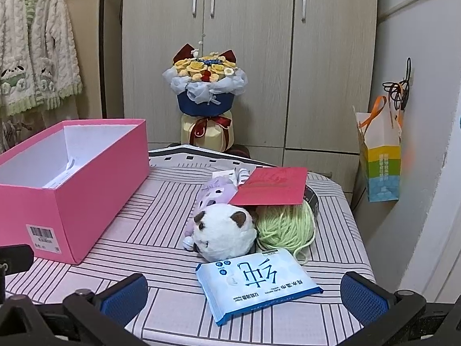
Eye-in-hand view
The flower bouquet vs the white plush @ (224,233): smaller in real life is the white plush.
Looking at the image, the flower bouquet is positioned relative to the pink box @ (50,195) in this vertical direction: up.
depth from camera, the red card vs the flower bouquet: closer
